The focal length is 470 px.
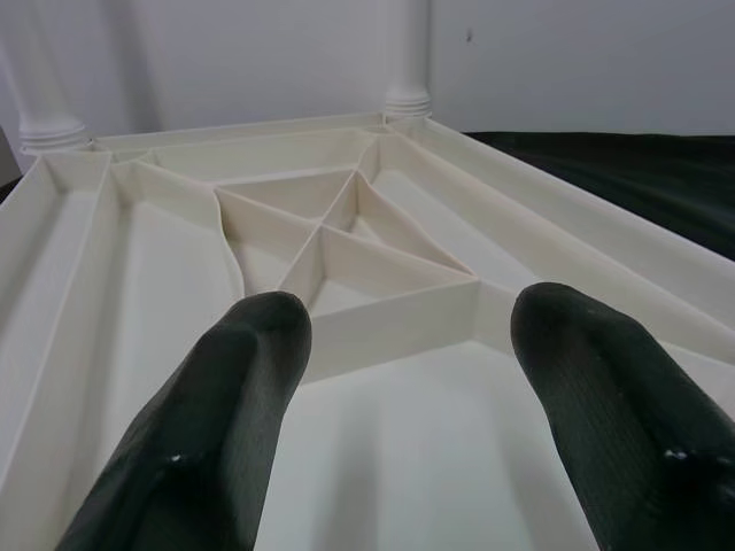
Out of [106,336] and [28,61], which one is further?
[28,61]

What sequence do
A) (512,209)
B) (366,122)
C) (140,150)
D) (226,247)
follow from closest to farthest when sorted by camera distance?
(226,247) → (512,209) → (140,150) → (366,122)

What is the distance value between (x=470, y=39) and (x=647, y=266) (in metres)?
0.354

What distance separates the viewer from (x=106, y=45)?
1.491 ft

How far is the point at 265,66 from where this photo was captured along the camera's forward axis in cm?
49.0

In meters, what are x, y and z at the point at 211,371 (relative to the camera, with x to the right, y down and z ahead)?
(-0.023, 0.013, 0.065)

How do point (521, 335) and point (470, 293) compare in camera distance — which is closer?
point (521, 335)

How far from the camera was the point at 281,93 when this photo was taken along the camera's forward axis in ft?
1.659

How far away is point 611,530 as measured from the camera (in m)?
0.066

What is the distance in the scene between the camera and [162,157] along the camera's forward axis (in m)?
0.402

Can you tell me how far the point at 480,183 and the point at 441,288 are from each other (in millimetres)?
157

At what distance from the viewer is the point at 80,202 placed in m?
0.356

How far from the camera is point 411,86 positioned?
19.55 inches

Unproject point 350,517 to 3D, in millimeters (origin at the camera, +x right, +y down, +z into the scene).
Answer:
(-7, 79, 152)

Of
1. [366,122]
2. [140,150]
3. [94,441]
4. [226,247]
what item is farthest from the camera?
[366,122]

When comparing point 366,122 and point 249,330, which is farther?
point 366,122

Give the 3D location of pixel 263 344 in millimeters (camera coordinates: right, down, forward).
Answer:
(-18, 11, 75)

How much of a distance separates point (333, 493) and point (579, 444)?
108 mm

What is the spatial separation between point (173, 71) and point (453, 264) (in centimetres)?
40.6

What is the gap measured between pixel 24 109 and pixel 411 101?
0.355 meters

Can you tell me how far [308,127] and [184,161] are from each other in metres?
0.126

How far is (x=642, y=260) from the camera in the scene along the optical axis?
26.1 centimetres

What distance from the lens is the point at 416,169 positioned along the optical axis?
0.420m
